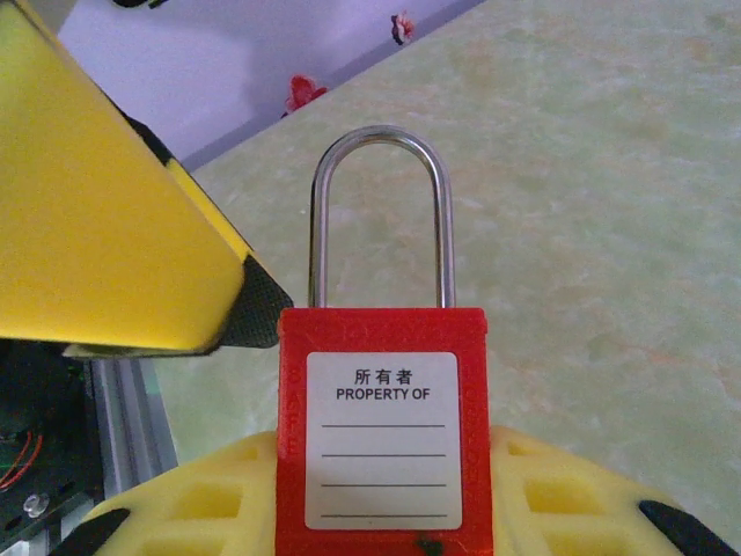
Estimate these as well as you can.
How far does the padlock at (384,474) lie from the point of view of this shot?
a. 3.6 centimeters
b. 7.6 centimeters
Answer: b. 7.6 centimeters
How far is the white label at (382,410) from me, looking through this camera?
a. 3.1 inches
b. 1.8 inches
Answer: a. 3.1 inches
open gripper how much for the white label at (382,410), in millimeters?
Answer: 26 millimeters
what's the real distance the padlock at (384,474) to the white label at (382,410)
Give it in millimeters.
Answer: 10 millimeters
